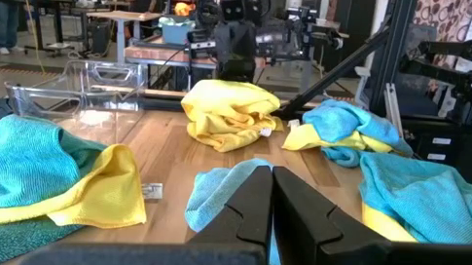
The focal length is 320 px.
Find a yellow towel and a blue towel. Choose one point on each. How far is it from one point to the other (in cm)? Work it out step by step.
Yellow towel: pixel (229, 106), depth ≈ 59.9 cm
Blue towel: pixel (205, 207), depth ≈ 29.5 cm
Offset in the image plane ≈ 11.4 cm
Depth offset = 59.9 - 29.5 = 30.4 cm
Straight-line distance = √(offset in the image plane² + depth offset²) = √(11.4² + 30.4²) = 32.5 cm
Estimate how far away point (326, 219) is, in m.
0.07
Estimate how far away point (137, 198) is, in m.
0.39
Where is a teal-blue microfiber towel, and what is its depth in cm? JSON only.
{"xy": [36, 159], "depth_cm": 33.0}
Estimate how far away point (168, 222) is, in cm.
37.1
